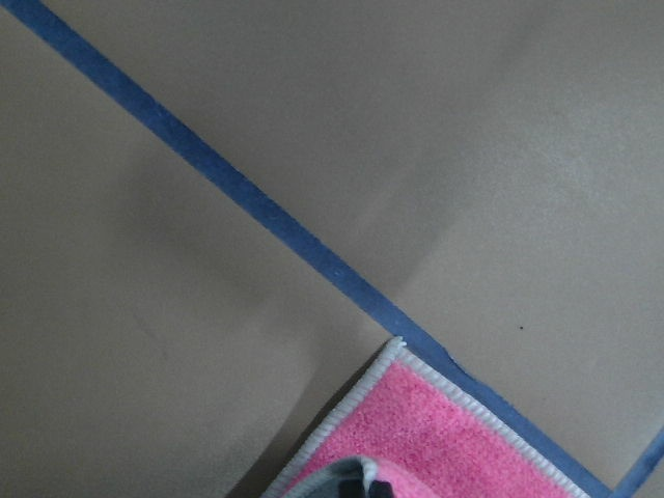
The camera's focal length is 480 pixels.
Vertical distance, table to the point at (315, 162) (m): 0.000
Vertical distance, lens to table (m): 0.193
